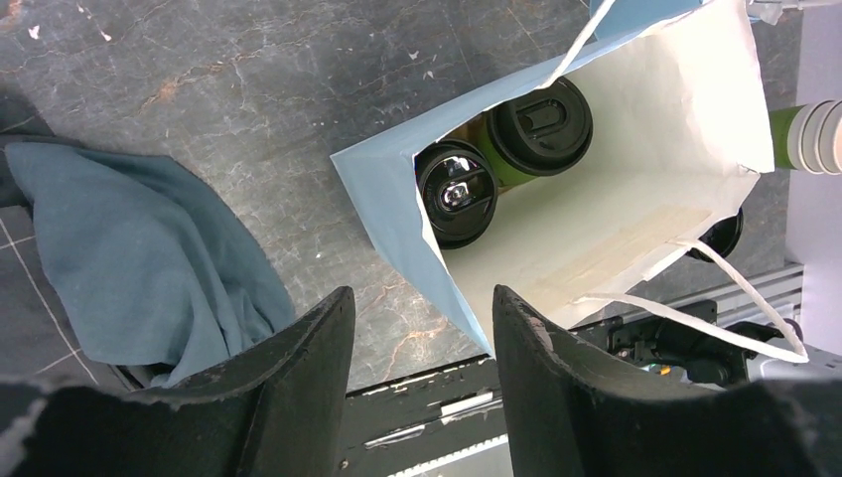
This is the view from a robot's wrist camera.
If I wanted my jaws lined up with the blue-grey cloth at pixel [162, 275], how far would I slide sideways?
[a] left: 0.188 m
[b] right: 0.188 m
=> a
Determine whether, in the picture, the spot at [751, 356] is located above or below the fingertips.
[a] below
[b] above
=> a
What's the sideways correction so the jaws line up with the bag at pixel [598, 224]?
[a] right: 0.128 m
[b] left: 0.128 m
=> a
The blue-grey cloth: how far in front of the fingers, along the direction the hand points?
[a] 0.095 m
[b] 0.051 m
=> a
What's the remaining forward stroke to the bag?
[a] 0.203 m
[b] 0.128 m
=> b
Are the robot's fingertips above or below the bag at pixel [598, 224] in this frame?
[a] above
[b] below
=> b
